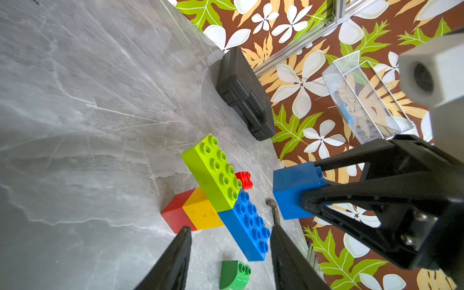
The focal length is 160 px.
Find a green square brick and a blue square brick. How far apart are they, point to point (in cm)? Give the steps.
Green square brick: at (205, 159), depth ≈ 14.0 cm
Blue square brick: at (302, 177), depth ≈ 14.0 cm
Offset in the image plane ≈ 8.4 cm
Depth offset = 14.0 − 14.0 = 0.0 cm
Distance = √(offset in the image plane² + depth offset²) = √(8.4² + 0.0²) = 8.4 cm
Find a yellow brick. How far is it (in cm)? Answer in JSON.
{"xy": [199, 208], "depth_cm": 16.4}
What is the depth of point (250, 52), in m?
0.673
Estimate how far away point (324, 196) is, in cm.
12.3
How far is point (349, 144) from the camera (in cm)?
59.1
